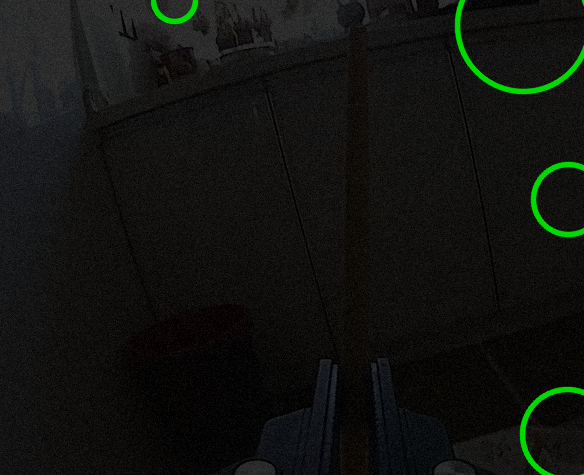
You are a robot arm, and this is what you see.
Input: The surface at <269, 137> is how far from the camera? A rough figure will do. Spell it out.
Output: one hundred six centimetres
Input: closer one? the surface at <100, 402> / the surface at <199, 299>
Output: the surface at <100, 402>
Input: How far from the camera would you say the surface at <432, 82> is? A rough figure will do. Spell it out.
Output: one hundred one centimetres
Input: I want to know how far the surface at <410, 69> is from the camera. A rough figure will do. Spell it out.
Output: one hundred one centimetres
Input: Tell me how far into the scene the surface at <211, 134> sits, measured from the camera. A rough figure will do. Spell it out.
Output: one hundred six centimetres
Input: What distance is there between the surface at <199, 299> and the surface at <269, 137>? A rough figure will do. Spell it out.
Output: forty centimetres
